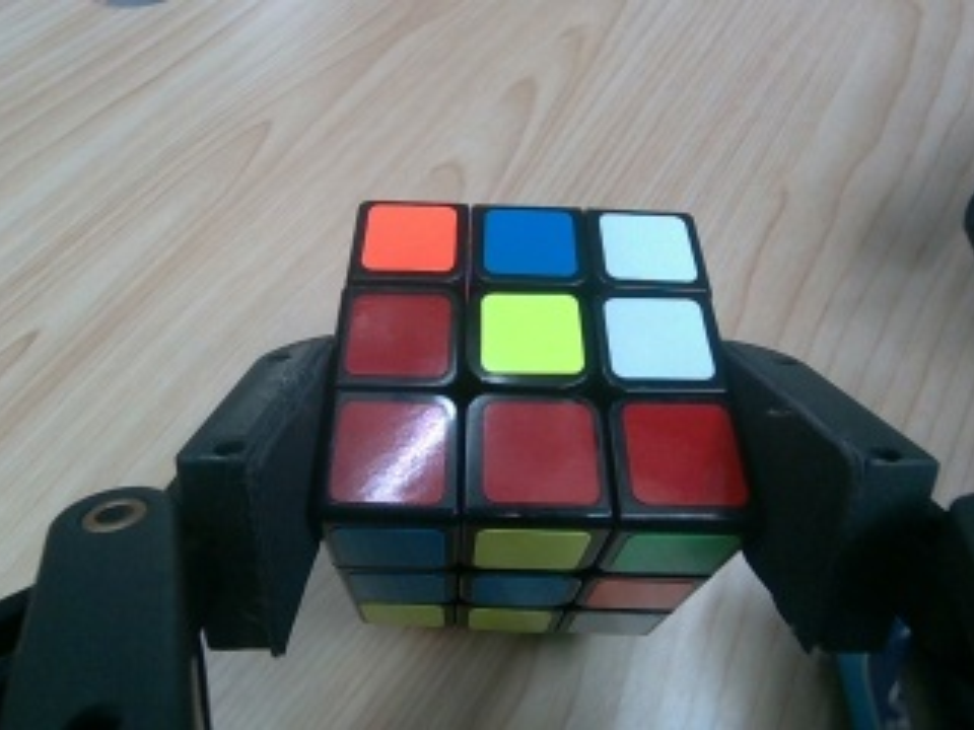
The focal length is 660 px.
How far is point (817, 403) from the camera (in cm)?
7.7
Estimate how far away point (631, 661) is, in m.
0.139
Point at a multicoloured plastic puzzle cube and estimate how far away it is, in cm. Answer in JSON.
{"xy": [531, 363], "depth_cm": 9.3}
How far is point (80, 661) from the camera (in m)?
0.051
